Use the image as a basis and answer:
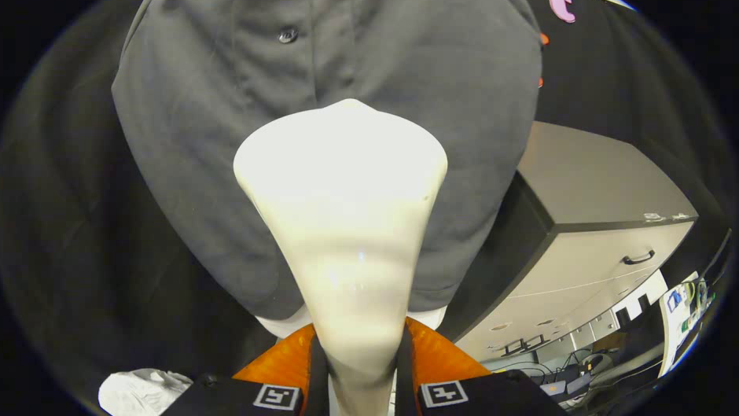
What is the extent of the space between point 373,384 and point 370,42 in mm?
259

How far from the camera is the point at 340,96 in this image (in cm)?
18.9

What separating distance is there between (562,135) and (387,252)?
1.557ft

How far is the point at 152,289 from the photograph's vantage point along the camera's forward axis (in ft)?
1.794

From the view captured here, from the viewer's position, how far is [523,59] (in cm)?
17.2

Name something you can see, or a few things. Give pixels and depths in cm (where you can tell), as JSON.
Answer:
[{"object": "pale cabinet", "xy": [599, 193]}, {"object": "dark handle", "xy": [637, 258]}, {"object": "crumpled white cloth", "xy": [139, 395]}, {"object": "dark grey polo shirt", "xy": [332, 42], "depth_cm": 16.1}, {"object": "garment steamer", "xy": [341, 224], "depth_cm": 11.1}]

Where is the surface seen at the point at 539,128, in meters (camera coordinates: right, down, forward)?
(0.313, -0.171, 0.377)

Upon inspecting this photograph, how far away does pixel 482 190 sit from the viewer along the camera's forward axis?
0.823 ft

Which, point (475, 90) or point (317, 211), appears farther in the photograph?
point (475, 90)

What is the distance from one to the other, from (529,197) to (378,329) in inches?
8.98

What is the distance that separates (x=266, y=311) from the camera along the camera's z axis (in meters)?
0.346

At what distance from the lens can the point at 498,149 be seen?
0.222 m

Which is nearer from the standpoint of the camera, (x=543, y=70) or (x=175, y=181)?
(x=175, y=181)

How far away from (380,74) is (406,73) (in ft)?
0.070

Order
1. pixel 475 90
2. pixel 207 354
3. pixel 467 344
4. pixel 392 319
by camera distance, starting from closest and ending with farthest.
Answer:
pixel 392 319, pixel 475 90, pixel 467 344, pixel 207 354

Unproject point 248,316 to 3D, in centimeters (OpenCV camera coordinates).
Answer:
(-54.5, 55.8, 97.4)

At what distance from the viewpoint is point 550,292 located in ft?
1.003

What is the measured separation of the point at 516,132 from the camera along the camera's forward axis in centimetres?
21.2
